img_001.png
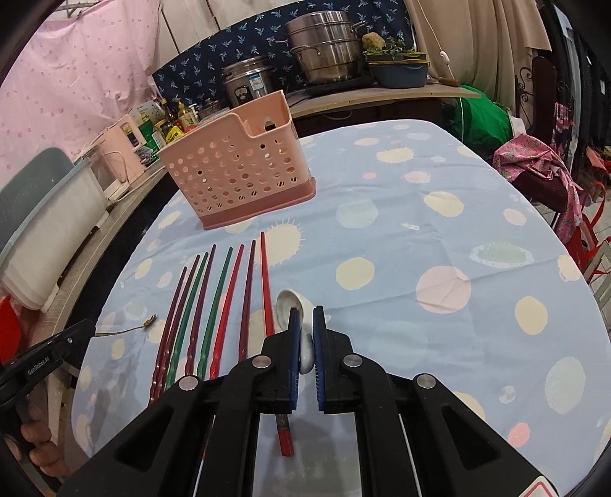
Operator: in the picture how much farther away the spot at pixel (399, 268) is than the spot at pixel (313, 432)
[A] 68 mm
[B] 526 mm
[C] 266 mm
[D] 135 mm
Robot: A
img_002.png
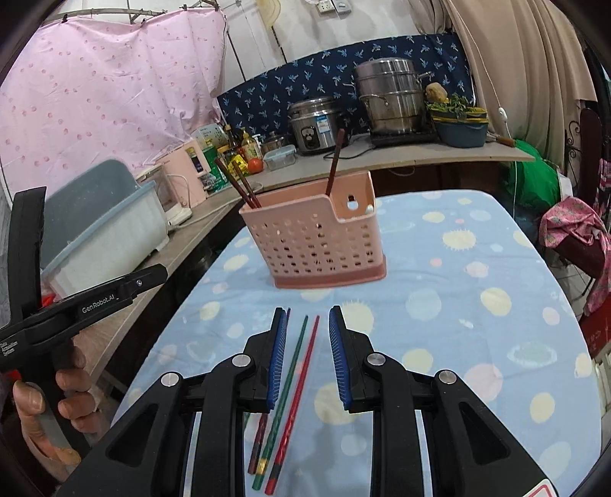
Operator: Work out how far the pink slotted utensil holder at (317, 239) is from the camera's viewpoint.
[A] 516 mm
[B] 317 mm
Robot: B
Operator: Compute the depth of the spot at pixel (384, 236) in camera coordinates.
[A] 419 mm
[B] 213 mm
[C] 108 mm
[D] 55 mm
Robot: A
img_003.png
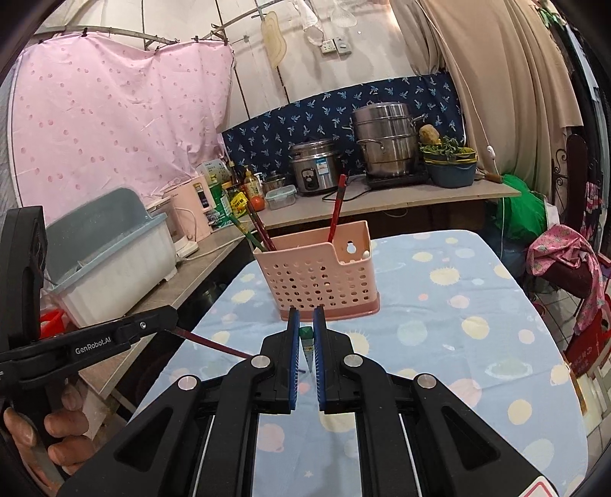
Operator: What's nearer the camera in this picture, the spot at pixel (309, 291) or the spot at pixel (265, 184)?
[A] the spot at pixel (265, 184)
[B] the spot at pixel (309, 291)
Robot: B
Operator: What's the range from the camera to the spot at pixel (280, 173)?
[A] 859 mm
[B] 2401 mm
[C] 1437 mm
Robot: C
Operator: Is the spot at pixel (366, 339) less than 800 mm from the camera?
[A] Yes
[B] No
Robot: A
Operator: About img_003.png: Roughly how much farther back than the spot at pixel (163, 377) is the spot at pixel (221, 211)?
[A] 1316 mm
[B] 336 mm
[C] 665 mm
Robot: C
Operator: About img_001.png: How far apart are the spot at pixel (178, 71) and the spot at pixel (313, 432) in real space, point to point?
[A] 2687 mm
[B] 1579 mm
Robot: B
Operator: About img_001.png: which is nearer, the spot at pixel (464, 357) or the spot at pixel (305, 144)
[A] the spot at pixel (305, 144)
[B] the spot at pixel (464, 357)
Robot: B
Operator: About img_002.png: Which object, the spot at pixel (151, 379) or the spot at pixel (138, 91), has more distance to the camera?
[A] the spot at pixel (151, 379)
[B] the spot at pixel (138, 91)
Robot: B
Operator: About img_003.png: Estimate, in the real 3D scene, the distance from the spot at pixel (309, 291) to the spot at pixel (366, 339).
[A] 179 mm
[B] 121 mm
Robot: B
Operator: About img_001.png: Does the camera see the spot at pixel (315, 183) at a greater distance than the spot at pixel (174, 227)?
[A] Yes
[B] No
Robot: B
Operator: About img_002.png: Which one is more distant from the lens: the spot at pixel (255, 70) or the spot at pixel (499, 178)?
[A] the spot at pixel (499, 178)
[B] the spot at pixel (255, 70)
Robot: B
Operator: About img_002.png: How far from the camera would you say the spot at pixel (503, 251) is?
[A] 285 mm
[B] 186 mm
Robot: A
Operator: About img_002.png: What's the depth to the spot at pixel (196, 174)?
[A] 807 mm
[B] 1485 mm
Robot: A
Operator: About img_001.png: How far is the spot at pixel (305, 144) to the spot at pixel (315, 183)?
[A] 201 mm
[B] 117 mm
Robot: A
